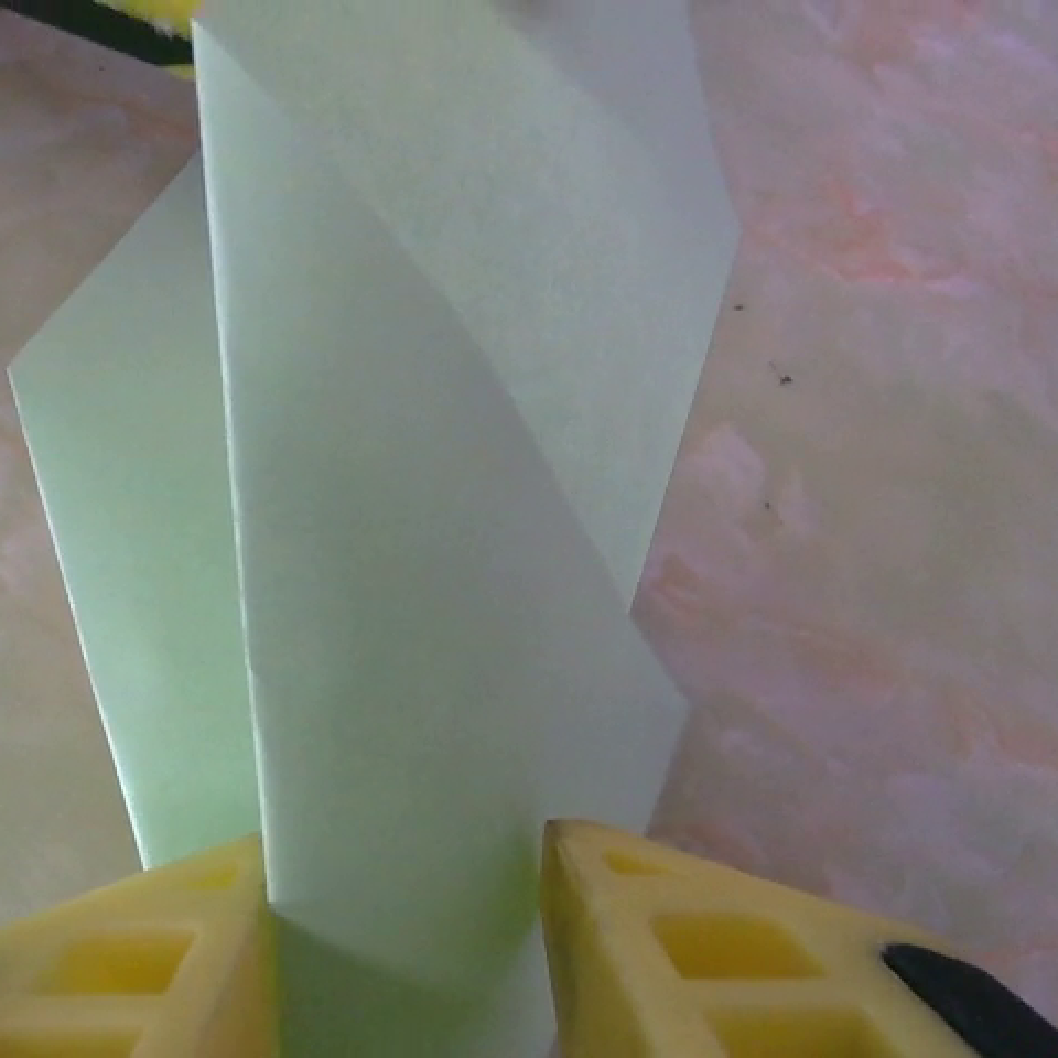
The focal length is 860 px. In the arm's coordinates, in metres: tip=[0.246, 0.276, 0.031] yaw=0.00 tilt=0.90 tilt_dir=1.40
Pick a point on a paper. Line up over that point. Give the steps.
Paper: pixel (117, 384)
Spot straight below the gripper: (421, 866)
Offset right in the picture ≈ -0.042 m
Offset up in the picture ≈ 0.071 m
Picture right, in the arm's axes = (cos(yaw), sin(yaw)) = (cos(0.00), sin(0.00)) = (1.000, 0.000)
Picture up, in the arm's axes = (-sin(yaw), cos(yaw)) = (0.000, 1.000)
Move = offset right × picture right + offset up × picture up = -0.042 × (1.000, 0.000) + 0.071 × (0.000, 1.000) = (-0.042, 0.071) m
Target = tip + move = (0.246, 0.276) + (-0.042, 0.071) = (0.204, 0.347) m
Distance to move = √((-0.042)² + 0.071²) = 0.082 m
Already lined up (within 0.02 m)? 0.082 ≥ 0.02, so no
